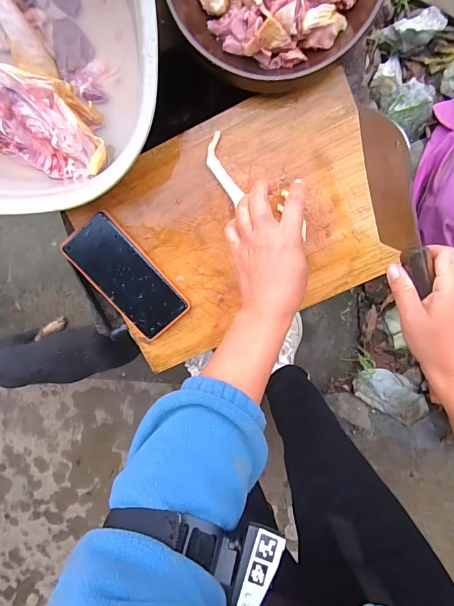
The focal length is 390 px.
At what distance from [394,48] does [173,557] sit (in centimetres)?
111.8

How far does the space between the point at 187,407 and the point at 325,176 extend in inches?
12.31

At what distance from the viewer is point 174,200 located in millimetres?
466

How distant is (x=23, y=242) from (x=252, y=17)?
91.6cm

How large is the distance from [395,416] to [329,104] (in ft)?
3.101

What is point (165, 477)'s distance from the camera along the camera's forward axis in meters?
0.265

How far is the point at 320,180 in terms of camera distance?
1.499 feet

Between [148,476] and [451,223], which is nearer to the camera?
[148,476]

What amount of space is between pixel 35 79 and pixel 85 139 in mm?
80

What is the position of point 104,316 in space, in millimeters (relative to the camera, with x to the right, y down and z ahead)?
(-164, 19, 519)

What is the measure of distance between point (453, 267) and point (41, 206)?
394 mm

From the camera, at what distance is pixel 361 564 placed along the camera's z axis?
0.399 m

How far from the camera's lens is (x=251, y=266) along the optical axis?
386mm

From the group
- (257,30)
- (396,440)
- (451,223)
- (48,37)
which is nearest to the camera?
(257,30)

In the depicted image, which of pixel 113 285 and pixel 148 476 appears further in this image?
pixel 113 285

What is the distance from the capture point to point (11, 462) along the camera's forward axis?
1222 millimetres

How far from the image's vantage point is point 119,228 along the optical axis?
1.534 feet

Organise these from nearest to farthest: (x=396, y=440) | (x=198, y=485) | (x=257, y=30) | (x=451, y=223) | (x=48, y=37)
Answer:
1. (x=198, y=485)
2. (x=257, y=30)
3. (x=48, y=37)
4. (x=451, y=223)
5. (x=396, y=440)

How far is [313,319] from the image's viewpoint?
1106 mm

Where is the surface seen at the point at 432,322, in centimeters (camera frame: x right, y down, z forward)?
(18.2, 1.7, 34.2)

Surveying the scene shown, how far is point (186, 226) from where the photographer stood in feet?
1.550

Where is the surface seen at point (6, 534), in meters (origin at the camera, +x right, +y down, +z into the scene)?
(-0.730, 0.766, 1.282)

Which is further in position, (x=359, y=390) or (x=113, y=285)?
(x=359, y=390)
